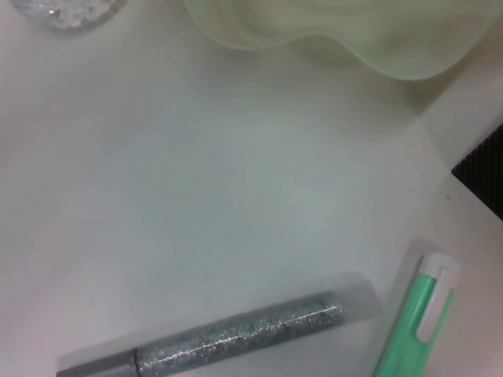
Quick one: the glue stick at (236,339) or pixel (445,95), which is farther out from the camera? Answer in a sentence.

Pixel (445,95), it's more distant.

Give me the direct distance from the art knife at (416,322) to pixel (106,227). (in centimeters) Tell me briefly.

Around 13.8 centimetres, point to point.

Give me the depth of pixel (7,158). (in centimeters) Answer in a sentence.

That's 22.2 centimetres.

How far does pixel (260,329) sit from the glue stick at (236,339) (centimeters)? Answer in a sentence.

I'd say 1.0 centimetres.

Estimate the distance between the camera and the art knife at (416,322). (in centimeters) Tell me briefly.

Maybe 19.5 centimetres.

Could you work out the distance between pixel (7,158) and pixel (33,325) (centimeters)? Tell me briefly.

Estimated: 7.8 centimetres.

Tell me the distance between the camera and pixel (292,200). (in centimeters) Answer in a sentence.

Its depth is about 21.4 centimetres.

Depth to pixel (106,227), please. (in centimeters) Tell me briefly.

Somewhere near 21.2 centimetres.

